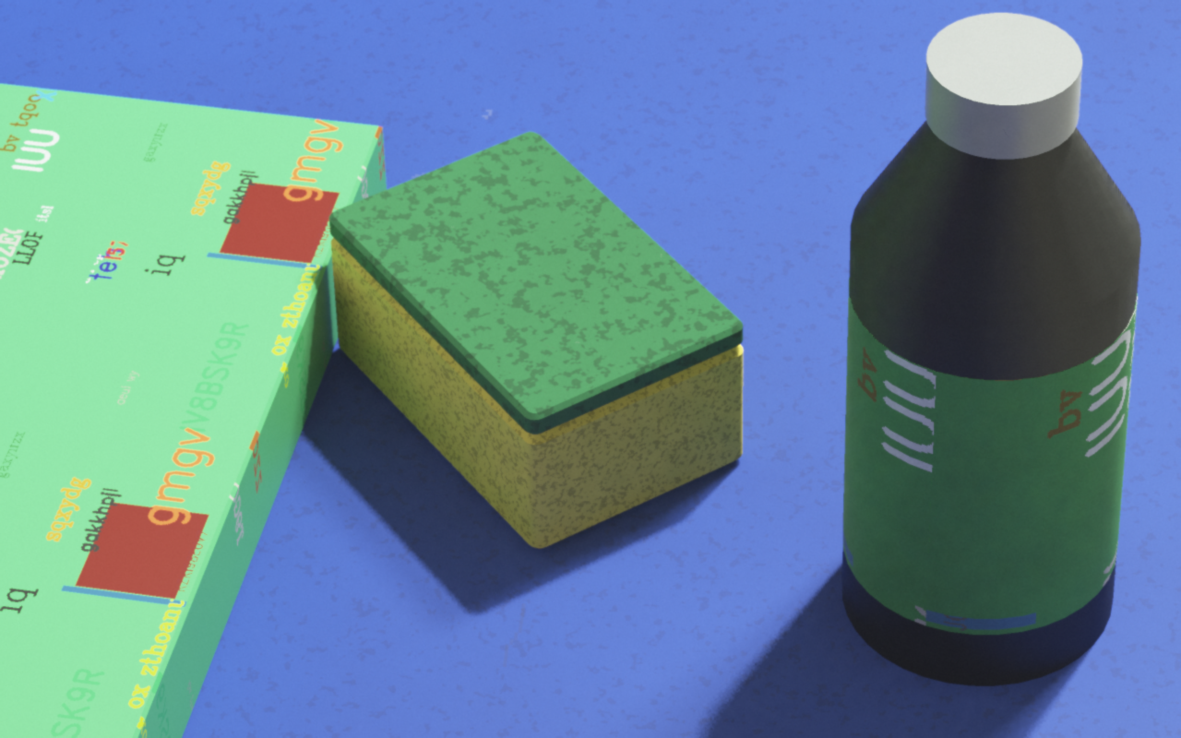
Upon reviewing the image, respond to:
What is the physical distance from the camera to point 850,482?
913 mm

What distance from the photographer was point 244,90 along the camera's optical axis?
108.4 centimetres

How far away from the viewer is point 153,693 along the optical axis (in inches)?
34.92

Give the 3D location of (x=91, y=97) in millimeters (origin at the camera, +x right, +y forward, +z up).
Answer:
(-118, 1039, 64)

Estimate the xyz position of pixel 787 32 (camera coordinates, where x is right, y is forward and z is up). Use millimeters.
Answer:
(49, 1098, 84)

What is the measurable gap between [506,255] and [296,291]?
4.9 centimetres

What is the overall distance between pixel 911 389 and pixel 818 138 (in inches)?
7.83

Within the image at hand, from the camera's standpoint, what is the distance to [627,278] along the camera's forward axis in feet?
3.158

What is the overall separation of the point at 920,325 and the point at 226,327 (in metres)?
0.182

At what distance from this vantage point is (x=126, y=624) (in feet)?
2.959

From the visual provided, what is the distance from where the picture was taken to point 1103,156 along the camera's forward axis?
1057 millimetres

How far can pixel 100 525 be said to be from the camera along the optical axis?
925 mm

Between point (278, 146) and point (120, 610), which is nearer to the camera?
point (120, 610)

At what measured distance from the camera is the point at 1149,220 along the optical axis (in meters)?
1.038

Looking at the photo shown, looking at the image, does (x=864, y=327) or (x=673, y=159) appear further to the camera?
(x=673, y=159)

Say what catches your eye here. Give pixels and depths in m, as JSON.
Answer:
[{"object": "sponge", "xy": [538, 338], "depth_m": 0.948}]

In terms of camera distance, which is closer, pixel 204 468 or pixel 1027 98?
pixel 1027 98

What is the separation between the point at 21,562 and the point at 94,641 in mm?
30
